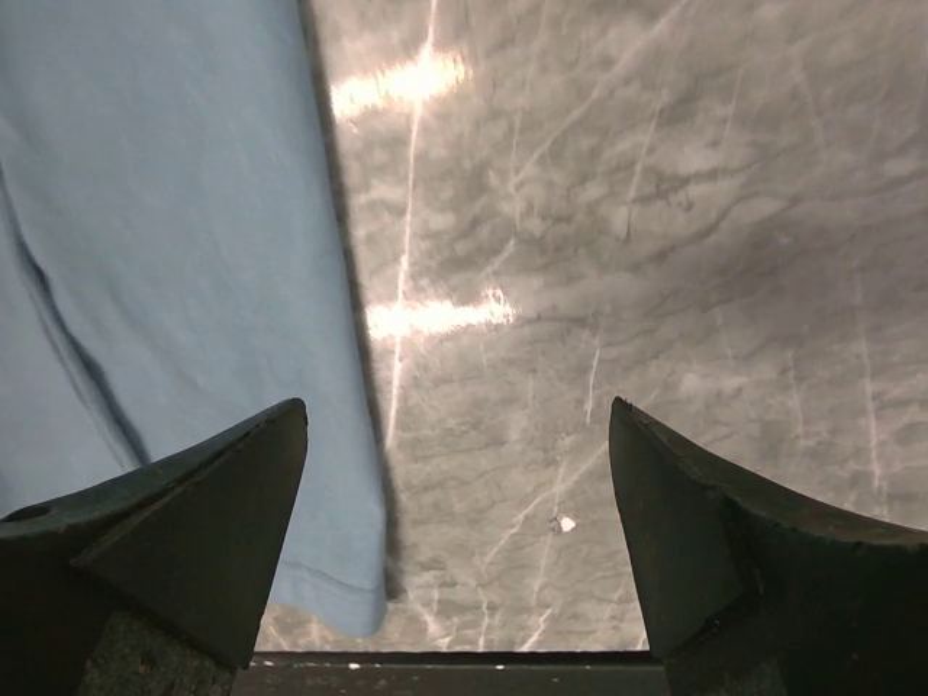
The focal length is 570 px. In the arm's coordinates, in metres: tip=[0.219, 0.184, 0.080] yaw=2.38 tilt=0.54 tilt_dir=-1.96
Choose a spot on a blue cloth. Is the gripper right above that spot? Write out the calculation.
Blue cloth: at (176, 300)
Going straight down, the gripper lands at: (503, 329)
Offset right in the image ≈ -0.137 m
Offset up in the image ≈ 0.003 m
Image right, in the arm's axes = (cos(yaw), sin(yaw)) = (cos(2.38), sin(2.38)) = (-0.724, 0.690)
Image up, in the arm's axes = (-sin(yaw), cos(yaw)) = (-0.690, -0.724)
Move = offset right × image right + offset up × image up = -0.137 × (-0.724, 0.690) + 0.003 × (-0.690, -0.724) = (0.097, -0.097) m
Goal = tip + move = (0.219, 0.184) + (0.097, -0.097) = (0.316, 0.087) m
Length of the move = √(0.097² + (-0.097)²) = 0.137 m
Lined up (within 0.02 m)? 0.137 ≥ 0.02, so no
